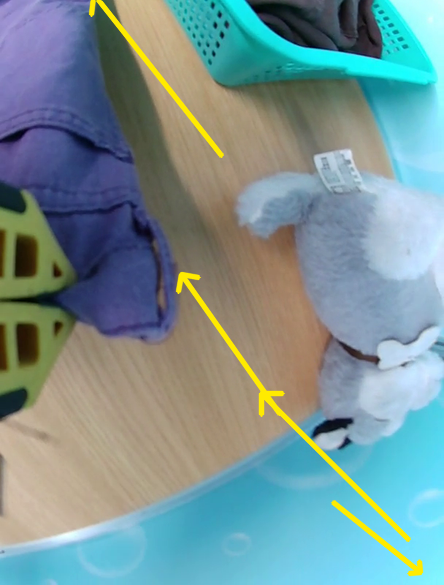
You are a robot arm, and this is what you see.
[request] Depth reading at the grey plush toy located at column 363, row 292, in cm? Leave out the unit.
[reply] 17.6
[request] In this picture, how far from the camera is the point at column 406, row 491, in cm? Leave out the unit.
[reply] 20.6
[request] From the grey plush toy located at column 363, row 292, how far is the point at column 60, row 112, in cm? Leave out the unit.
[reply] 20.4
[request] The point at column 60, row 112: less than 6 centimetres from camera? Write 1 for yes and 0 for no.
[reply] 0
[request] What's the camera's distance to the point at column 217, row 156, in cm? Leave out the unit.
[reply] 20.9
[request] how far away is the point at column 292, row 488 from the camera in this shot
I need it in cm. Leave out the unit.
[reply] 27.5
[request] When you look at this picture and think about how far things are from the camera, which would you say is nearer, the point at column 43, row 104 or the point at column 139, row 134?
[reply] point at column 43, row 104
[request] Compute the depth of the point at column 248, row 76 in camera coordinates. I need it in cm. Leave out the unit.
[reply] 17.7
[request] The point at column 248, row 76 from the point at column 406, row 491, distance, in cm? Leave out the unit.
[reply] 39.0
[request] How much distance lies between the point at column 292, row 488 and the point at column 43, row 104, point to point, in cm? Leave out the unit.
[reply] 38.8
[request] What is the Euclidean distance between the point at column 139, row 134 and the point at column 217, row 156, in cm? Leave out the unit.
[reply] 6.0
